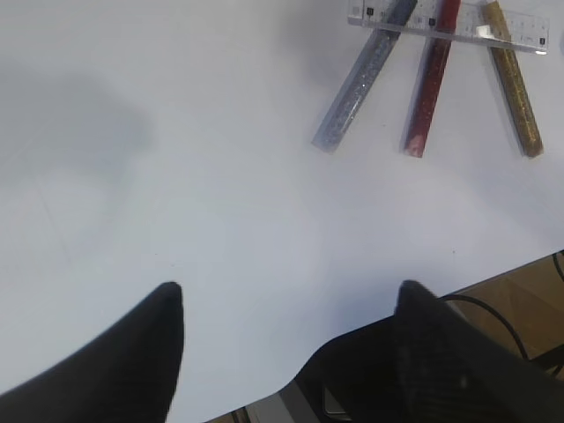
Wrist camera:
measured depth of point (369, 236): 34.2 cm
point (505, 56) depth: 34.6 cm
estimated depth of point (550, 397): 6.7 cm
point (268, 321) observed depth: 32.7 cm
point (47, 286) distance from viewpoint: 28.7 cm
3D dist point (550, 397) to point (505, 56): 34.1 cm
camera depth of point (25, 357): 28.7 cm
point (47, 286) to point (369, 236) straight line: 23.1 cm
